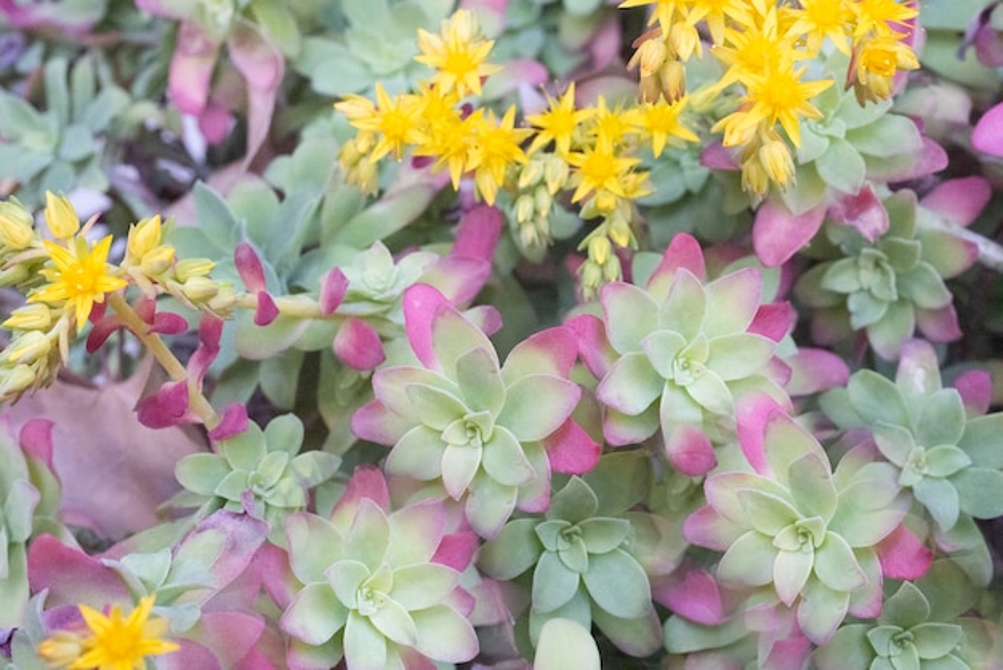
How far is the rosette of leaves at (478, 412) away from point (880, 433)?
0.071 metres.
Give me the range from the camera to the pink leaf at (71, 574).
0.284 metres.
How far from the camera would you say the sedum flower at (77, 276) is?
0.270 metres.
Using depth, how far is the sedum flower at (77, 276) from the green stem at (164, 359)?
0.027 metres.
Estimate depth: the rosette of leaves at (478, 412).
0.291 metres.
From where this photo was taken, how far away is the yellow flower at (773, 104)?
0.286 metres.
